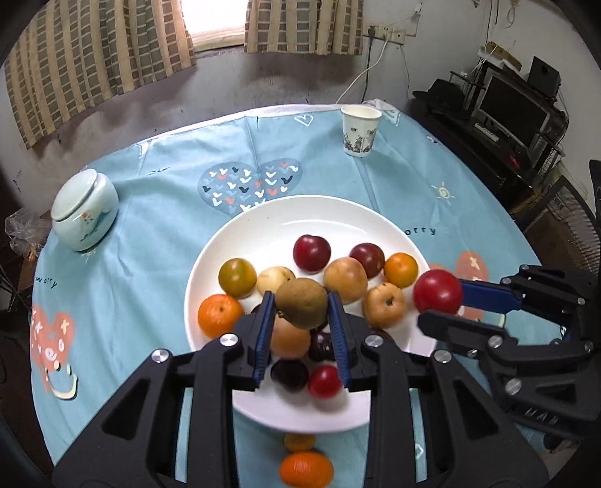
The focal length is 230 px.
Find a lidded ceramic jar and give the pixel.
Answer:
(84,210)

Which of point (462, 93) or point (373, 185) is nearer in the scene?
point (373, 185)

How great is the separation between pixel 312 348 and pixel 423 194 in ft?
0.968

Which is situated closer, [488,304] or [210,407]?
[210,407]

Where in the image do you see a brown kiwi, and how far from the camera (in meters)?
[302,302], 0.108 meters

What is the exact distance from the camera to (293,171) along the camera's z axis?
0.357 m

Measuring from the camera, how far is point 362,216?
0.893 feet

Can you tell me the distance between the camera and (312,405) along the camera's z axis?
16.5cm

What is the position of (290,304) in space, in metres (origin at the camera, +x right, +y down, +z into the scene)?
(-0.005, 0.032, 0.108)

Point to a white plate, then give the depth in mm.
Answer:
(286, 221), 275 mm

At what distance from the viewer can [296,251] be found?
0.765 feet

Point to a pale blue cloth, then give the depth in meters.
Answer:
(157, 210), 0.299 meters

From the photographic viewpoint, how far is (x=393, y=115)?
49.5cm

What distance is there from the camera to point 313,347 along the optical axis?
183 mm

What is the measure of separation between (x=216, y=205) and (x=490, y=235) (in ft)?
1.421

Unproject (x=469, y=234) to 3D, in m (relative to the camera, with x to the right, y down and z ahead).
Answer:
(0.262, -0.006, 0.289)

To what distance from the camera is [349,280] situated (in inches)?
8.03

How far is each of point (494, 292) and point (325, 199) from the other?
0.214 meters

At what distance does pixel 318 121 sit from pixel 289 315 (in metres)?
0.445

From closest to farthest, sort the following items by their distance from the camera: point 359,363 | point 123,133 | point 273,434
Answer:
point 359,363, point 273,434, point 123,133

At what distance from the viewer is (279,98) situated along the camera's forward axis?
0.882 m

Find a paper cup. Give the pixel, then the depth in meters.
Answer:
[360, 130], 0.348 meters
